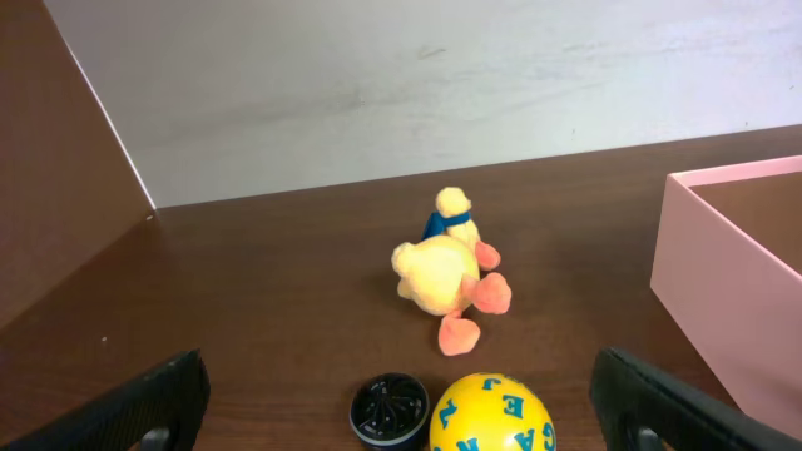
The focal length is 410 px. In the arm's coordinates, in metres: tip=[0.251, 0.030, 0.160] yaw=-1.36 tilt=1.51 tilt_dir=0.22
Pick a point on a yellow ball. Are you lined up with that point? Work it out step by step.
Yellow ball: at (491, 417)
Where the gripper would land if it went straight down: below the image
Error right in the image ≈ 0.026 m
Error up in the image ≈ 0.066 m
Image right, in the arm's axes = (cos(yaw), sin(yaw)) = (cos(-1.36), sin(-1.36)) = (0.209, -0.978)
Image up, in the arm's axes = (-sin(yaw), cos(yaw)) = (0.978, 0.209)
Move = error right × image right + error up × image up = 0.026 × (0.209, -0.978) + 0.066 × (0.978, 0.209) = (0.070, -0.012) m
New position = tip + move = (0.251, 0.030) + (0.070, -0.012) = (0.321, 0.018) m
Distance to move = √(0.070² + (-0.012)²) = 0.071 m
Lined up (within 0.02 m)? 0.071 ≥ 0.02, so no
